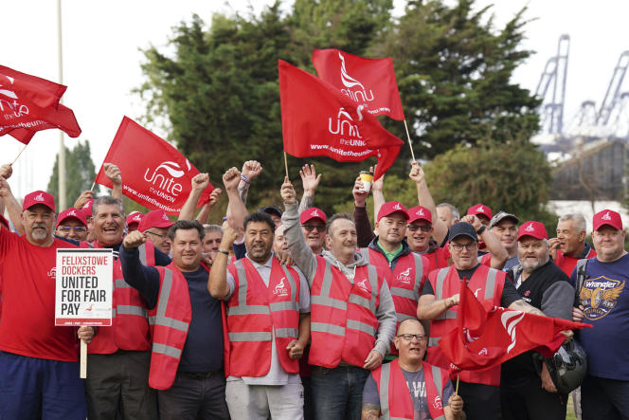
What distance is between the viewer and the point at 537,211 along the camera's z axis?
26719mm

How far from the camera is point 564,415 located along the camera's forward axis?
23.7 feet

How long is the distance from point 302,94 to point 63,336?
3.52 m

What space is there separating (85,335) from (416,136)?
94.7ft

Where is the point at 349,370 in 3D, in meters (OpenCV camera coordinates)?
(0.31, 1.42, 6.96)

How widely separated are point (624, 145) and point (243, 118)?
3580cm

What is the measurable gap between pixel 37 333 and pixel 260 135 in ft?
90.0

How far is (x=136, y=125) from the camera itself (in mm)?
10281

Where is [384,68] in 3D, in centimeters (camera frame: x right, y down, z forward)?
(86, -174, 969)

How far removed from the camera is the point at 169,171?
10195 mm

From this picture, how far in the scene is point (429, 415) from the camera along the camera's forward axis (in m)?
6.92

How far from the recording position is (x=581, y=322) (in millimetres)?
7270

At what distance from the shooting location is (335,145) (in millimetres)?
8719

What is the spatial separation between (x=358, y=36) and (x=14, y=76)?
2841 centimetres

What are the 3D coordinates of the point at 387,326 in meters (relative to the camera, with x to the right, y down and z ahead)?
(0.67, 1.06, 7.15)

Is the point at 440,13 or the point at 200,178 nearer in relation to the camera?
the point at 200,178

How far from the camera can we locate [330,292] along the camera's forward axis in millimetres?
7109

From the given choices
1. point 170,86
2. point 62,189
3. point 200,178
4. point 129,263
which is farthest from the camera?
point 170,86

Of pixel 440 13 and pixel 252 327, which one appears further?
pixel 440 13

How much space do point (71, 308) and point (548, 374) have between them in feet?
14.0

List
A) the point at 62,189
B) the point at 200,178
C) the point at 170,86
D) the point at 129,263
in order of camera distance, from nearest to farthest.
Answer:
1. the point at 129,263
2. the point at 200,178
3. the point at 62,189
4. the point at 170,86

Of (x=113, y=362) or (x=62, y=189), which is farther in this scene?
(x=62, y=189)

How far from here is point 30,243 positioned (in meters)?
7.07
